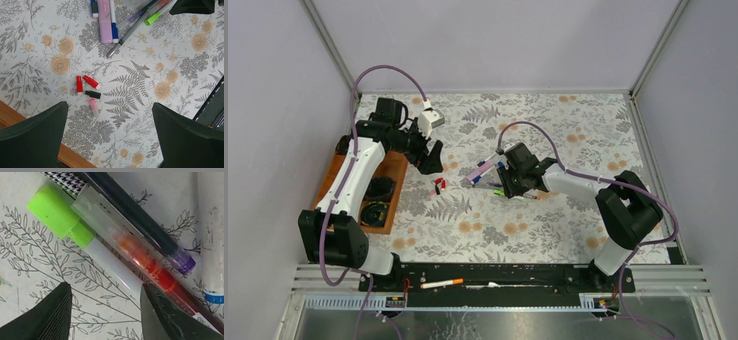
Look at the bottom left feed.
i need the depth for the purple pen at (x=102, y=177)
A. 78 millimetres
B. 153 millimetres
C. 40 millimetres
D. 301 millimetres

B. 153 millimetres

i need the depth for the green cap at (x=59, y=214)
A. 90 millimetres
B. 156 millimetres

B. 156 millimetres

i need the depth for the spot at pixel (x=126, y=180)
A. 159 millimetres
B. 91 millimetres
C. 30 millimetres
D. 53 millimetres

A. 159 millimetres

i need the depth for the spot at pixel (x=190, y=227)
A. 163 millimetres
B. 78 millimetres

A. 163 millimetres

